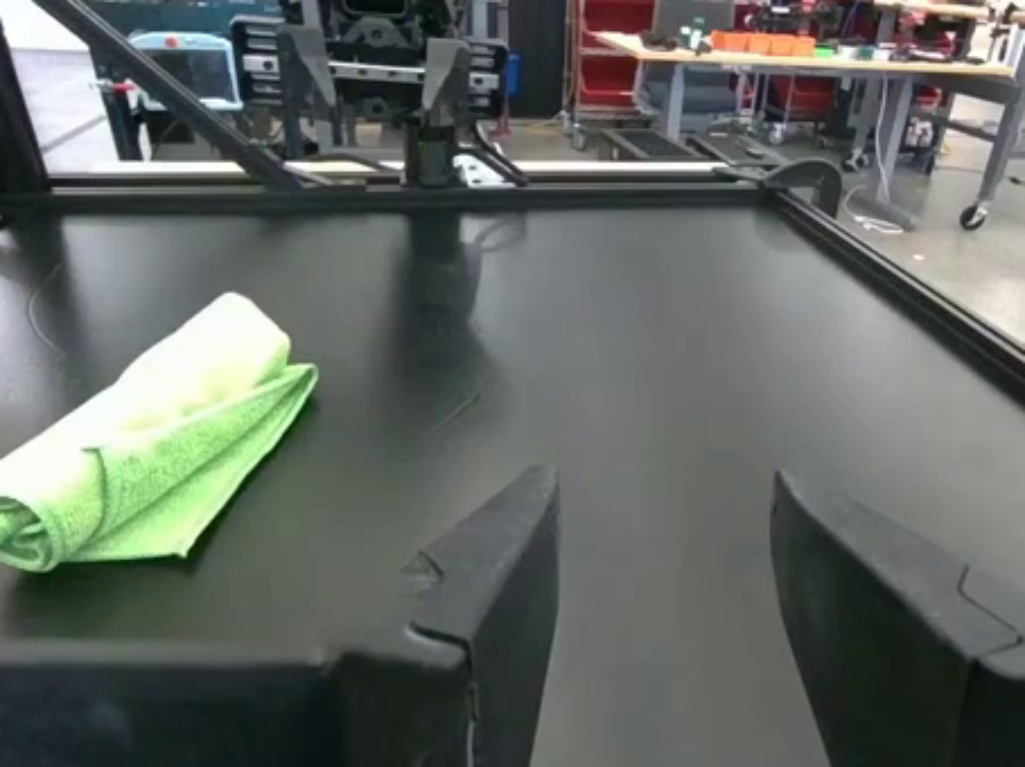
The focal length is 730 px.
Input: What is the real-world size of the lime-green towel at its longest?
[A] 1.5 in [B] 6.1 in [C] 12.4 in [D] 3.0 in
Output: B
